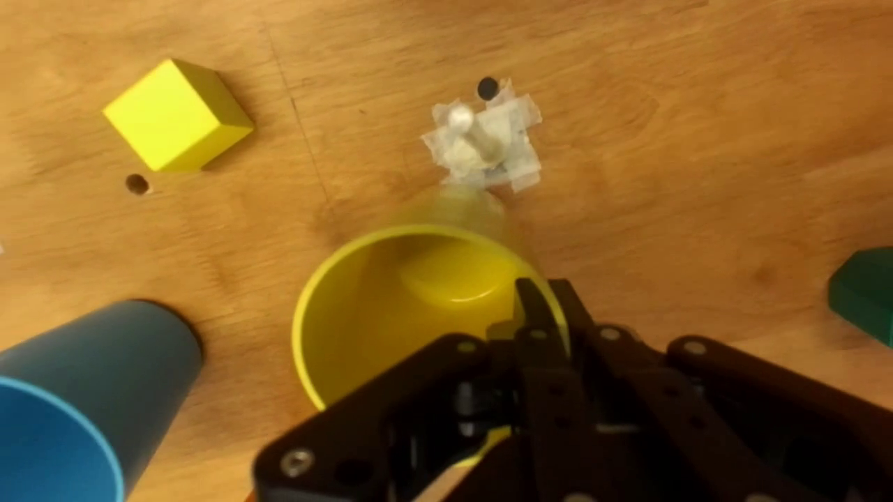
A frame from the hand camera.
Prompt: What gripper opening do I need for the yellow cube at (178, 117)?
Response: Maybe 42 mm.

